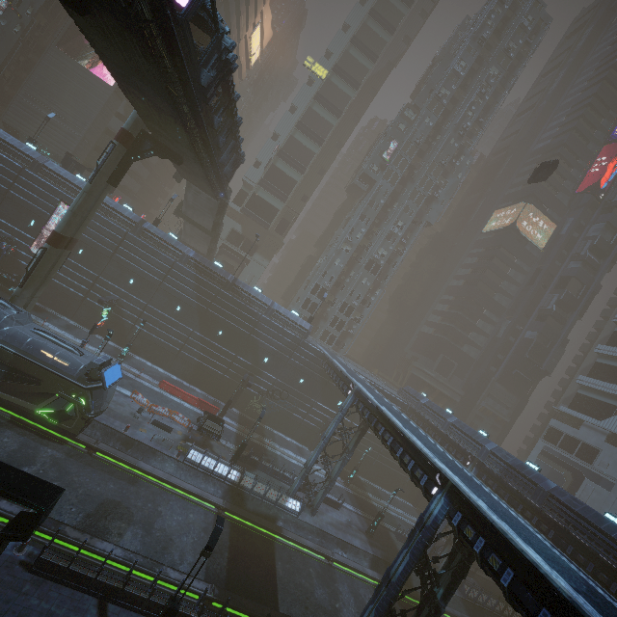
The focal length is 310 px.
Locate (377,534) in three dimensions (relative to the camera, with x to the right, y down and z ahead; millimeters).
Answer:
(6954, 22809, 31125)

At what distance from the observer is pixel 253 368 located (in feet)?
128

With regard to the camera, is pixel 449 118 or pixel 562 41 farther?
pixel 562 41

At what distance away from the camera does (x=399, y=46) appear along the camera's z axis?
192ft

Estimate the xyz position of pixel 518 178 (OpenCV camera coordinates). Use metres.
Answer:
(46.56, -28.79, 68.50)

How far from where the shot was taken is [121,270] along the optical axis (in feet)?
117

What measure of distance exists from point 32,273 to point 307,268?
51.9 metres

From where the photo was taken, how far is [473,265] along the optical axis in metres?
64.5

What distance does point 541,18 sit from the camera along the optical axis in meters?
58.7

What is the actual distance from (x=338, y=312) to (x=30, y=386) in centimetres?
4246

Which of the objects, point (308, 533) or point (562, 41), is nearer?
point (308, 533)

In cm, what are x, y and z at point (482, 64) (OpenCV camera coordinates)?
(3236, -4545, 5738)

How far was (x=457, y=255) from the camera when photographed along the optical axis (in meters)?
69.1

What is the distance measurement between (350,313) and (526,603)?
152ft

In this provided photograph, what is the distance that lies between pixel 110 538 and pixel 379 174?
192ft

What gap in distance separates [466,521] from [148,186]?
73327 millimetres

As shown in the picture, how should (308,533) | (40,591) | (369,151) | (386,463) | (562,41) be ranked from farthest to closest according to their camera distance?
(562,41) > (369,151) > (386,463) > (308,533) > (40,591)

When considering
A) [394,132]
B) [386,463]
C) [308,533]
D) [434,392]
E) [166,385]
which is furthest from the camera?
[434,392]

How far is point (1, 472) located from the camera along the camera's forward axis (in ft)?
37.6

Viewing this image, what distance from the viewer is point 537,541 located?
486 inches

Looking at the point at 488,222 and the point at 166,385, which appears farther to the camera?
the point at 488,222

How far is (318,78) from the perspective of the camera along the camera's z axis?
56469 mm

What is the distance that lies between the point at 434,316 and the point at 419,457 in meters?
55.1
